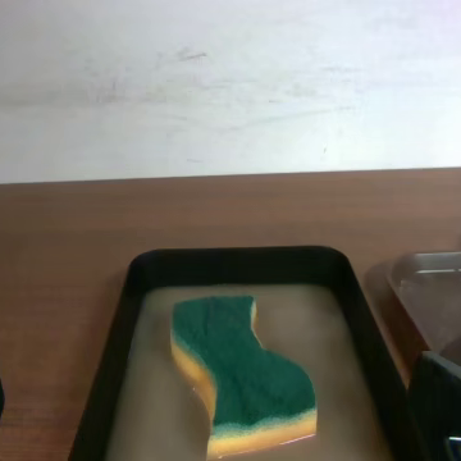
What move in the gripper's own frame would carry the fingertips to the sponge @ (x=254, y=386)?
right by 1.1 in; down by 5.0 in; forward by 4.6 in
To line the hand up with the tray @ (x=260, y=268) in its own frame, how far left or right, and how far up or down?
right by 1.9 in; down by 4.9 in
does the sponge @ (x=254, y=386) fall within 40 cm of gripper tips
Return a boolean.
true
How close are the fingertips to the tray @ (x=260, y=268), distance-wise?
approx. 11.3 in
